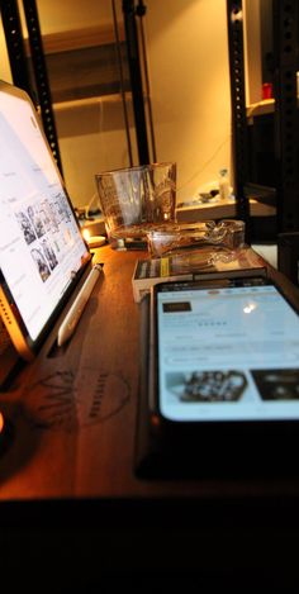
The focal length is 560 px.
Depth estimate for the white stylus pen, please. 44.6 centimetres.
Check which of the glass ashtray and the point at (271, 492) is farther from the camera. The glass ashtray.
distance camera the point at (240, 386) 28.4 centimetres.
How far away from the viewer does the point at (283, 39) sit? 64.2 centimetres.
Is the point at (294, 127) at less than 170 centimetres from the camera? Yes.
